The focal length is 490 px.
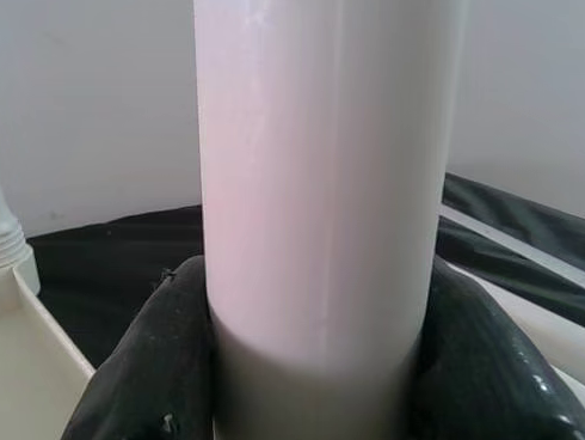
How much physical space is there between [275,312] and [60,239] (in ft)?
1.489

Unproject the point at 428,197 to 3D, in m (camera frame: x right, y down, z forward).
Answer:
(0.018, -0.003, 0.064)

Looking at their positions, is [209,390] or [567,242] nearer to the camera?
[209,390]

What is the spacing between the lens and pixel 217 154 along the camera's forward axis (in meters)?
0.064

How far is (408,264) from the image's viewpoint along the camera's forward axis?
2.52 inches

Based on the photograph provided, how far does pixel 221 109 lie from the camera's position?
0.063m

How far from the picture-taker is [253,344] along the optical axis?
65 millimetres

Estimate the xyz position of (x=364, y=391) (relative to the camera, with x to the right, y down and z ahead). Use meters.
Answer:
(0.010, 0.024, 0.066)

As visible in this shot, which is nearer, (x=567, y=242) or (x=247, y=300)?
(x=247, y=300)

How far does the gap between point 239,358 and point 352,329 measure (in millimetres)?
17

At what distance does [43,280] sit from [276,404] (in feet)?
1.238

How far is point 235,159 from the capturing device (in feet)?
0.205

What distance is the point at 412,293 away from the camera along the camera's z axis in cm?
6.6

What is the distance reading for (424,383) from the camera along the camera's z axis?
67 mm

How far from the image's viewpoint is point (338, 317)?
2.43 inches

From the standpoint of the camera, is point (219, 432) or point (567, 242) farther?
point (567, 242)

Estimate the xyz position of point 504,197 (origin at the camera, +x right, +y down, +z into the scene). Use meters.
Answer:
(0.225, -0.023, 0.524)

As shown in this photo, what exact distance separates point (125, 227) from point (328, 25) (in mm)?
457

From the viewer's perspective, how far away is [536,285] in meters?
0.369
